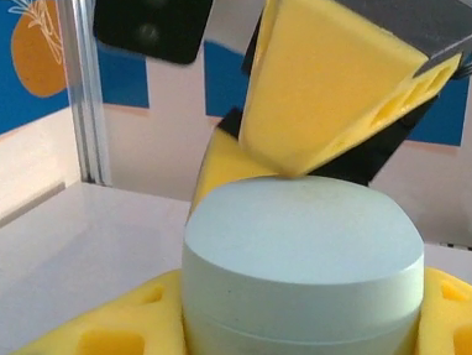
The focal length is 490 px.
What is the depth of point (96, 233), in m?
0.71
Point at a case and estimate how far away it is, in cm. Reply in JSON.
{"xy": [302, 285], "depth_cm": 6.6}
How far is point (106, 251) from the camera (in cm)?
66.5
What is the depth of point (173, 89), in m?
0.84
